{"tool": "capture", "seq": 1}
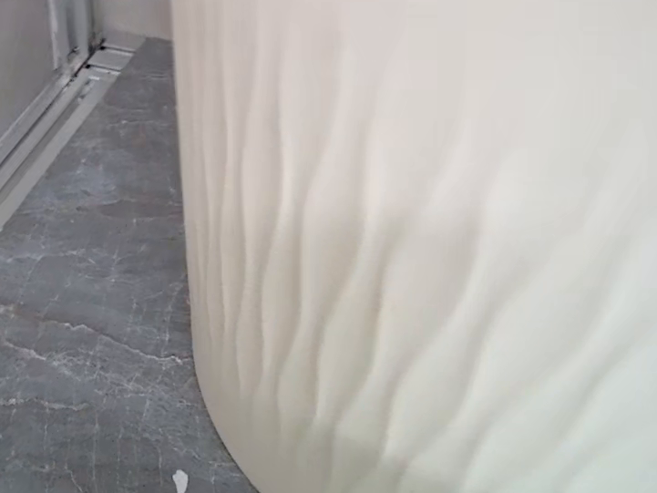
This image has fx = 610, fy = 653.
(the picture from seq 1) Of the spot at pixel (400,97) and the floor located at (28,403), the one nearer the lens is the spot at pixel (400,97).
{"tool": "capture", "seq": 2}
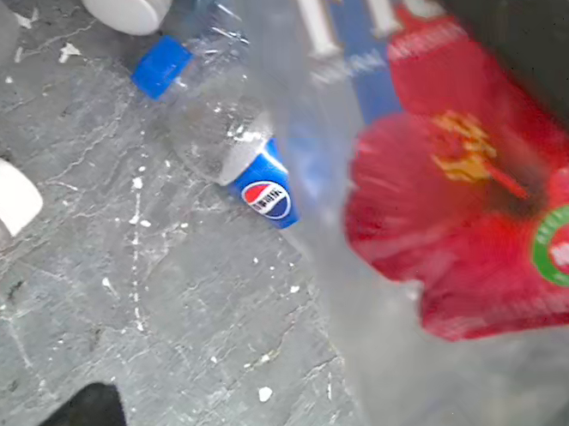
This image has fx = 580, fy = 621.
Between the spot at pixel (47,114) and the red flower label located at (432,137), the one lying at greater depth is the spot at pixel (47,114).
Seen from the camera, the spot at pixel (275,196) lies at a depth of 32 centimeters.
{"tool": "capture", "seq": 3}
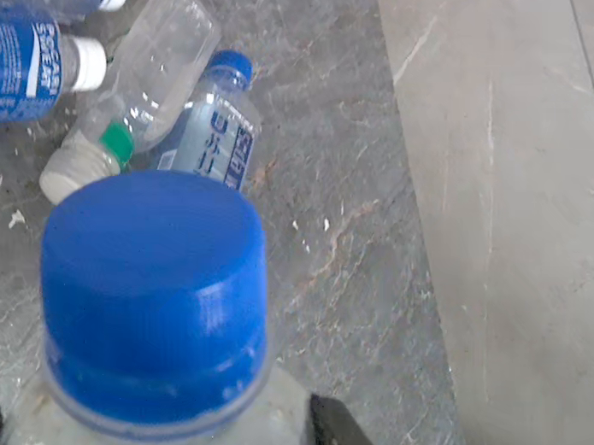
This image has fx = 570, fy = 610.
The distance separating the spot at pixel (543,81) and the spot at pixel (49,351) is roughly 69 centimeters.
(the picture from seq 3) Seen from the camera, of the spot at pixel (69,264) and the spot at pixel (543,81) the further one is the spot at pixel (543,81).
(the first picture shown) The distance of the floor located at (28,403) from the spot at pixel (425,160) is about 22 centimeters.
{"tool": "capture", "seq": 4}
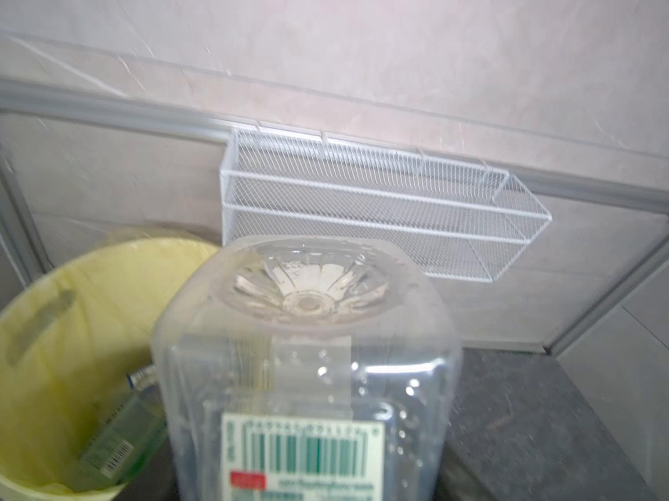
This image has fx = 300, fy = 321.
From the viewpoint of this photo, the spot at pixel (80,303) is 33 centimeters away.
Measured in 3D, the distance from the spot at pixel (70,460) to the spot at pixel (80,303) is 17 centimeters.
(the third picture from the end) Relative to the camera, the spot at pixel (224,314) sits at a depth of 35 centimeters.
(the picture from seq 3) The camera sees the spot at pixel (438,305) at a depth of 78 centimeters.
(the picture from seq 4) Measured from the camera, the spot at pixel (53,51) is 32 centimeters away.
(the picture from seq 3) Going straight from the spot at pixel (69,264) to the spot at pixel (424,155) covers 73 centimeters.
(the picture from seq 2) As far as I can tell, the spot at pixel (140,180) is 33 centimeters from the camera.
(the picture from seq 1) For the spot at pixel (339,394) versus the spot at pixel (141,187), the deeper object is the spot at pixel (141,187).
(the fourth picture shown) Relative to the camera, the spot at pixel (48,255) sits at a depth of 49 centimeters.
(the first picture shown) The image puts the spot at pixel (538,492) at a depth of 19 centimeters.
